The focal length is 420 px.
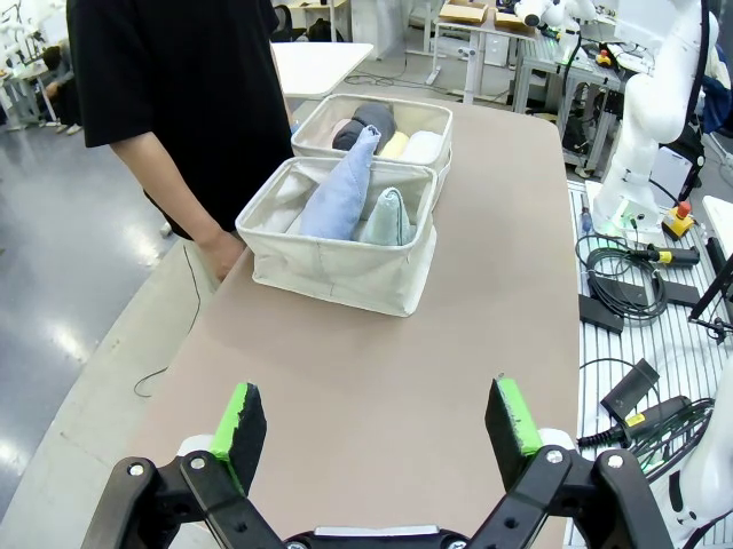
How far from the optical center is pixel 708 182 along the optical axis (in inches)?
95.33

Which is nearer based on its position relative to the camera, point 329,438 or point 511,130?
point 329,438

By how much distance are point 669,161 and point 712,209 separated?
47.93 inches

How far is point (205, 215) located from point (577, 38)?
2.277 metres

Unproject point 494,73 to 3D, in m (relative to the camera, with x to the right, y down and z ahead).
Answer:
(1.261, -2.012, 3.583)

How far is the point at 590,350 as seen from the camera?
0.738 meters

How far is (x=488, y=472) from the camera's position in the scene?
465mm

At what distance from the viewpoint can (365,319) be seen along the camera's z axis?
63.0 centimetres

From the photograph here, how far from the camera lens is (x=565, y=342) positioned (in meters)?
0.587

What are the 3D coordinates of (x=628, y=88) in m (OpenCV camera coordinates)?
(0.626, -0.455, 0.773)

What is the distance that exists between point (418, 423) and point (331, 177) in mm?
389

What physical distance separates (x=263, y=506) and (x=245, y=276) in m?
0.383

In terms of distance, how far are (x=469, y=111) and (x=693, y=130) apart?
175.2 cm

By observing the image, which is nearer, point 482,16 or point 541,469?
point 541,469

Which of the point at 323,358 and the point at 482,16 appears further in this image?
the point at 482,16

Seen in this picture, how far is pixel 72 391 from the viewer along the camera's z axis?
1472 millimetres

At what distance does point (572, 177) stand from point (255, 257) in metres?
2.375

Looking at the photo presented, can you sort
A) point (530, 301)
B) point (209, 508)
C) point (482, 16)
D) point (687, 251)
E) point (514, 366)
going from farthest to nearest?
1. point (482, 16)
2. point (687, 251)
3. point (530, 301)
4. point (514, 366)
5. point (209, 508)

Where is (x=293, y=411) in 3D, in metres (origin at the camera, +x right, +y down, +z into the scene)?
(-0.095, 0.176, 0.532)

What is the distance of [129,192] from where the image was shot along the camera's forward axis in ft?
8.058

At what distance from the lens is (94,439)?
1331mm

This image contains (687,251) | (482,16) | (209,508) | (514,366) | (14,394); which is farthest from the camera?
(482,16)

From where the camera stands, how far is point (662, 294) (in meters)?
0.785
